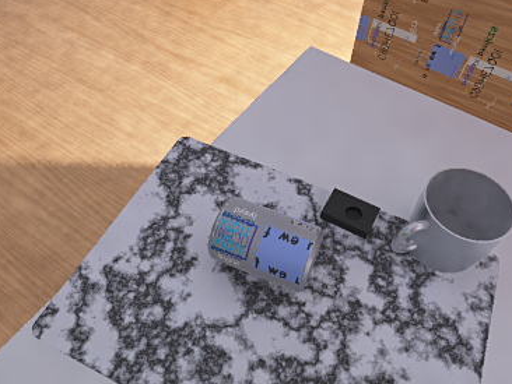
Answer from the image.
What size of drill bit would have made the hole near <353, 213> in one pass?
0.02 m.
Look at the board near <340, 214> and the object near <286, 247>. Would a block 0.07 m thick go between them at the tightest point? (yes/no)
No.
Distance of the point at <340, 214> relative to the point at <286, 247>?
0.12 m.
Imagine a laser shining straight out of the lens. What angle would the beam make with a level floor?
55 degrees.
